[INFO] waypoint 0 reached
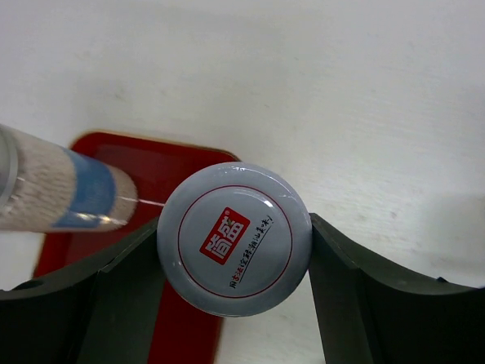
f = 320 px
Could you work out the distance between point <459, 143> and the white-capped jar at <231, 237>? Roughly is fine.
Around 25 centimetres

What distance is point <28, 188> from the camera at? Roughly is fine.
Around 17 centimetres

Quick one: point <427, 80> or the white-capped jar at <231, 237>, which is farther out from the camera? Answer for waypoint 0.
Point <427, 80>

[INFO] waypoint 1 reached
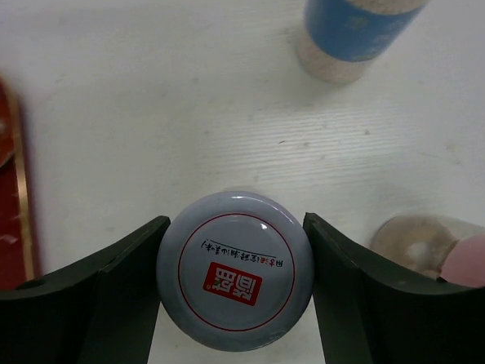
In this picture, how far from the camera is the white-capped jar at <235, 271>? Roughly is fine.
Around 11 centimetres

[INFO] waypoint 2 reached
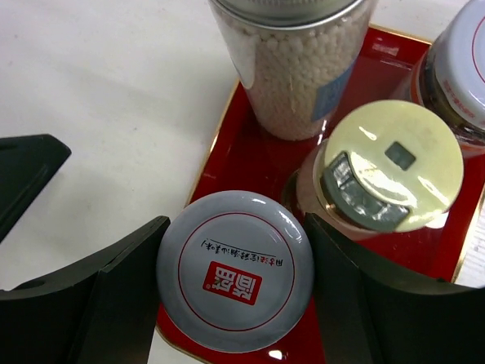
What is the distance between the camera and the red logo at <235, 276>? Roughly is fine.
Around 11 centimetres

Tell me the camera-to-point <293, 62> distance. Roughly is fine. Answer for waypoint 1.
Around 24 centimetres

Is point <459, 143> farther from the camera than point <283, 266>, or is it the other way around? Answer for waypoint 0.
Point <459, 143>

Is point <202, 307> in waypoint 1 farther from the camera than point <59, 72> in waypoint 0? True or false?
False

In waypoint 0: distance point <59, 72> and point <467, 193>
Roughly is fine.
Around 40 centimetres

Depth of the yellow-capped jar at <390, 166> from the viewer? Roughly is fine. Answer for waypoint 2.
Around 11 centimetres

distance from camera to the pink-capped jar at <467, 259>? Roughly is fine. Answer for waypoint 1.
Around 14 centimetres

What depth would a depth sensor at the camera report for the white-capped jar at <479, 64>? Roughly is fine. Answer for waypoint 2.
Around 12 centimetres

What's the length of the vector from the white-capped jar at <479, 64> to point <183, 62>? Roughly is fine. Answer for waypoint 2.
Around 19 centimetres

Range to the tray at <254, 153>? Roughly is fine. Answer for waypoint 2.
Around 23 centimetres

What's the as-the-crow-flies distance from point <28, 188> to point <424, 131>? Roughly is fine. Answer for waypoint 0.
Around 29 centimetres

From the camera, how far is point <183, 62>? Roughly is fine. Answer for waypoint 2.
Around 24 centimetres

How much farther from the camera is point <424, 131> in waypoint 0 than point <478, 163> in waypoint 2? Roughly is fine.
8 centimetres

